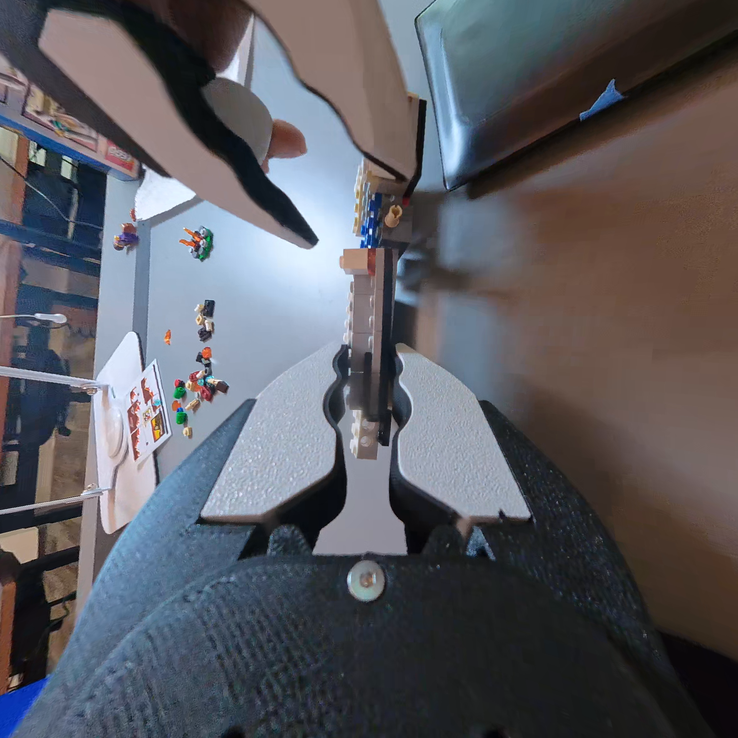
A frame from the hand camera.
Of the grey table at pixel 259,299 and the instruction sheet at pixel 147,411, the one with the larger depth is the instruction sheet.
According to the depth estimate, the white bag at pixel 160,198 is 0.367m from the camera.
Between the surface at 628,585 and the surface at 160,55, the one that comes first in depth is the surface at 628,585.
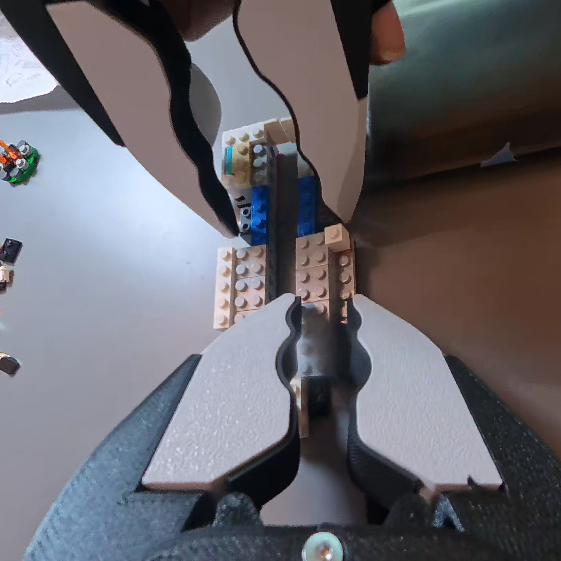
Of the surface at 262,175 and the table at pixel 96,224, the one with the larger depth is the table at pixel 96,224.
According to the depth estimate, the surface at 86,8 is 0.111m from the camera.
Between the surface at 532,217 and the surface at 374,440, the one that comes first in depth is the surface at 374,440.
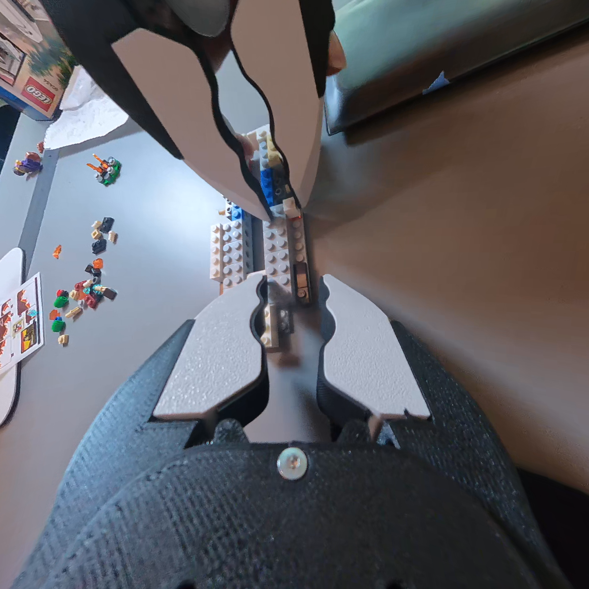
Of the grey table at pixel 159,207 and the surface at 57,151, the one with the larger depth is the surface at 57,151.
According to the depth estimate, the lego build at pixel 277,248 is 0.153m from the camera.
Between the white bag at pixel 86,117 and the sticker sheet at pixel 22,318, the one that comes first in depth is the sticker sheet.
